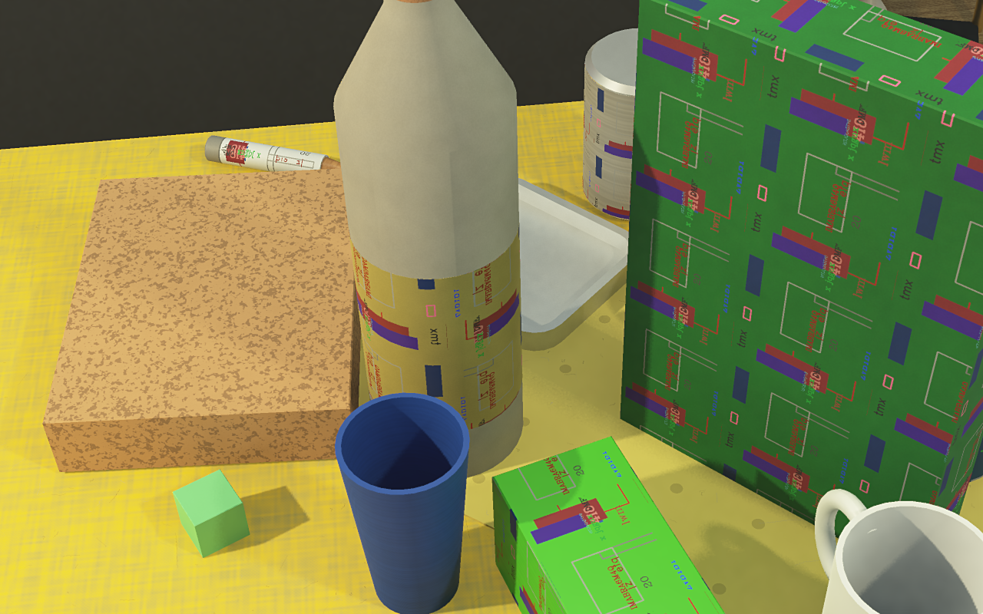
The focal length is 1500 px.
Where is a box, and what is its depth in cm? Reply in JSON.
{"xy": [209, 325], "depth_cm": 88.1}
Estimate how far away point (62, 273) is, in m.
0.98
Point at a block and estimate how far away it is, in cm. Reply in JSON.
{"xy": [211, 513], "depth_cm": 80.0}
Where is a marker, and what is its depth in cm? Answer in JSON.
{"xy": [264, 156], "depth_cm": 104.2}
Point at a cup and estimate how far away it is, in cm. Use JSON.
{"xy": [413, 519], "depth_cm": 71.5}
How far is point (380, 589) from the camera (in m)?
0.78
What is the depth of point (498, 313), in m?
0.78
